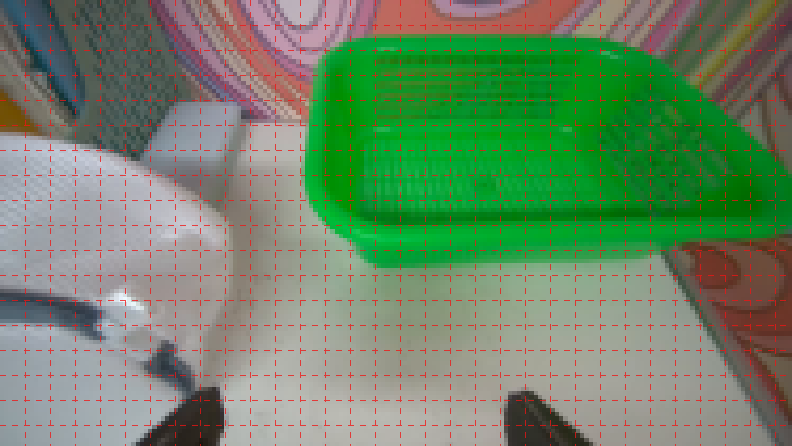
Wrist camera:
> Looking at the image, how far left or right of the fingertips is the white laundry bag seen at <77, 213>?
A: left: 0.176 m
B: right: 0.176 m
A
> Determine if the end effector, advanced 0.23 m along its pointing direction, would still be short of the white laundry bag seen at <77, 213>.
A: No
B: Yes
A
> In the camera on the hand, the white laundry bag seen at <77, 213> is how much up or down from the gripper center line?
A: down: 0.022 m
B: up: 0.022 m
B
